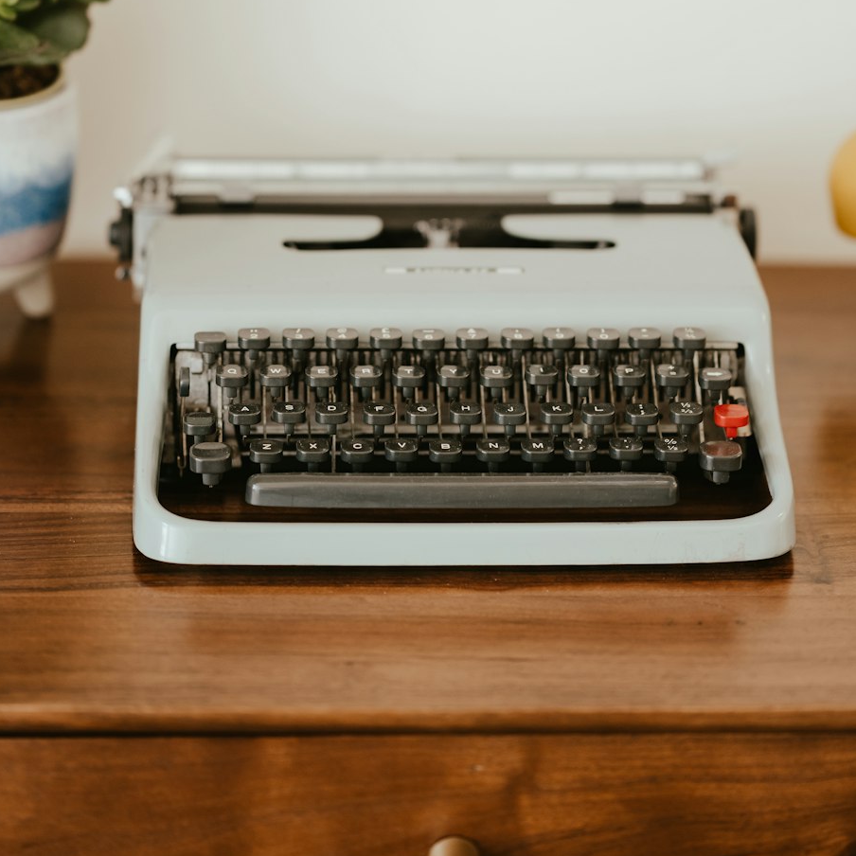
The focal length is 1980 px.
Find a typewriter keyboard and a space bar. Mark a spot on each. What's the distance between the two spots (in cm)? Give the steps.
Typewriter keyboard: at (460, 419), depth ≈ 84.9 cm
Space bar: at (462, 490), depth ≈ 83.5 cm
Difference in the image plane ≈ 2.8 cm
Depth difference = 84.9 - 83.5 = 1.4 cm
Straight-line distance = √(difference in the image plane² + depth difference²) = √(2.8² + 1.4²) = 3.1 cm
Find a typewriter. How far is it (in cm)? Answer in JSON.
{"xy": [452, 363], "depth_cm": 88.8}
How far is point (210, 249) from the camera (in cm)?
92.6
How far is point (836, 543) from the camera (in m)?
0.842
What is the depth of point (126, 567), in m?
0.817
